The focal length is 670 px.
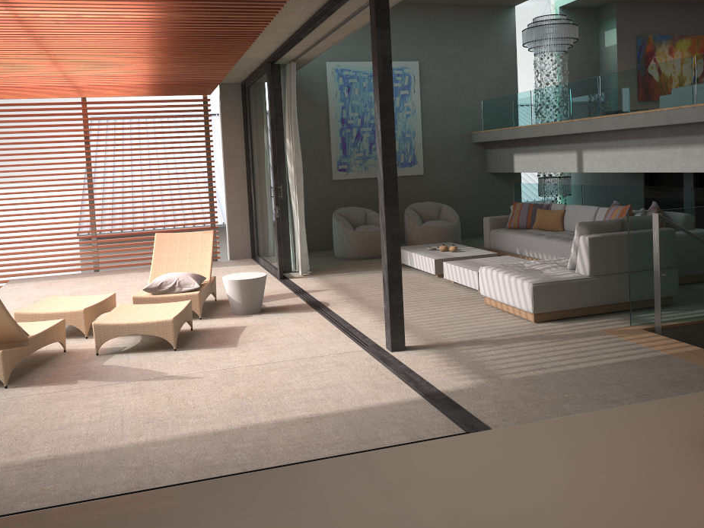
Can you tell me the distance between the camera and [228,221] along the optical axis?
11287 mm

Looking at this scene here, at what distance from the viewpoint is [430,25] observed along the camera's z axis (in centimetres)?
1188

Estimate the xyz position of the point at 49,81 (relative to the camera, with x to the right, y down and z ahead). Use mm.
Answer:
(-3898, -2338, 8431)

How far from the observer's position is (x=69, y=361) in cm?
572

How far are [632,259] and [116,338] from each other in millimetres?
4727

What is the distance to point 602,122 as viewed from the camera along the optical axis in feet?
29.1

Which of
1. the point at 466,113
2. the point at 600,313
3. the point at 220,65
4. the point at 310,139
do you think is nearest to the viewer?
the point at 600,313

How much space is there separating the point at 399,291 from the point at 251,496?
412 cm

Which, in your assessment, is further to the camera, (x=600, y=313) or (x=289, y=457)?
(x=600, y=313)

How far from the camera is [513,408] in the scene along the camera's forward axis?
4.15 metres

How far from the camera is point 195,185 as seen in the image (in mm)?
15394

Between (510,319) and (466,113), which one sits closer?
(510,319)

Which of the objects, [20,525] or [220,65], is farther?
[220,65]

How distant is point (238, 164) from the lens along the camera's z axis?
11208 millimetres

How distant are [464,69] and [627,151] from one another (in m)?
4.21

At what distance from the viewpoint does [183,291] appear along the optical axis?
7.03 meters

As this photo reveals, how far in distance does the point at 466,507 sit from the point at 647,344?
458 cm

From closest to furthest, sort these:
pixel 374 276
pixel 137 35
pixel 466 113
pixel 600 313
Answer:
pixel 137 35, pixel 600 313, pixel 374 276, pixel 466 113

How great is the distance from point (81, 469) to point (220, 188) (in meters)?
12.2

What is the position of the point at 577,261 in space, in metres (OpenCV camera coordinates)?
(2.10, -0.03, 6.33)

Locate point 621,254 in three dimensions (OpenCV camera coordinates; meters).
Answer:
(2.48, -0.09, 6.25)

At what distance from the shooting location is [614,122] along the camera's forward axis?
863 cm

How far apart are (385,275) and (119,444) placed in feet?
7.76
